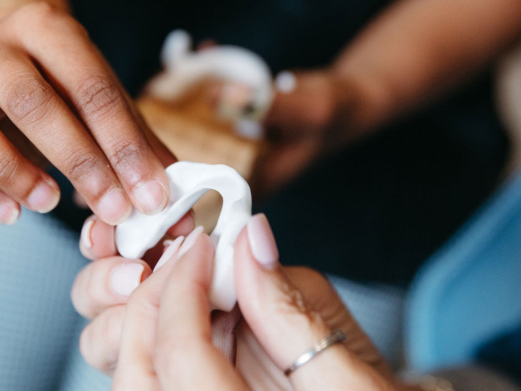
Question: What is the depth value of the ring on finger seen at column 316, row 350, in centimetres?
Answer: Roughly 20.5 centimetres.

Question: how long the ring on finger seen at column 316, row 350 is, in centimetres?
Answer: Probably 2.0 centimetres.

